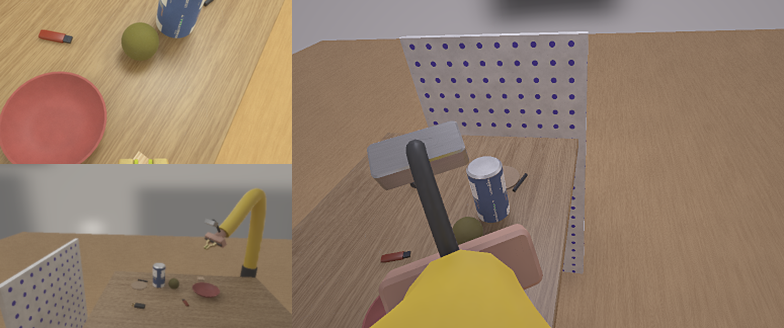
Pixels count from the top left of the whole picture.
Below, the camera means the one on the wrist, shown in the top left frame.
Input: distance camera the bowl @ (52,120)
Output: It's about 0.320 m away.
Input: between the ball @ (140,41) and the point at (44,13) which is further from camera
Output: The point at (44,13), it's more distant.
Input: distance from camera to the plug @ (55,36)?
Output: Roughly 0.369 m from the viewpoint.
